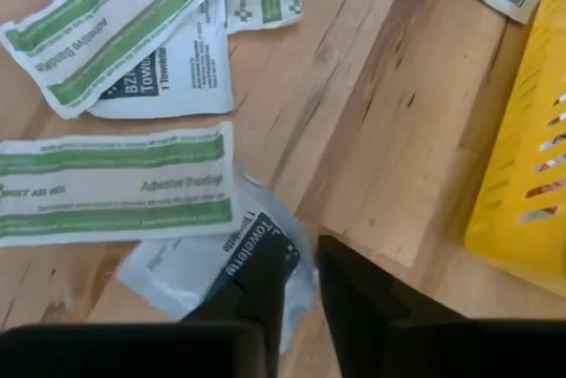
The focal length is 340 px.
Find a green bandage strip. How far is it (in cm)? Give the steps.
Pixel: (104, 183)
Edges: (98, 136), (107, 240)
Size in the image = sqrt((107 - 98)^2 + (240 - 136)^2) = 104 px
Actual size: about 3.4 cm
Distance from the camera = focal length * actual size / size in the image = 340 * 3.4 / 104 = 11.1 cm
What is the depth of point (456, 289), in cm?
12.0
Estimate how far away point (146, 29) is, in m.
0.116
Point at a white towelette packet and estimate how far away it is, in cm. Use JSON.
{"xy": [198, 267], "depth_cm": 10.9}
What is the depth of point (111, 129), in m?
0.114
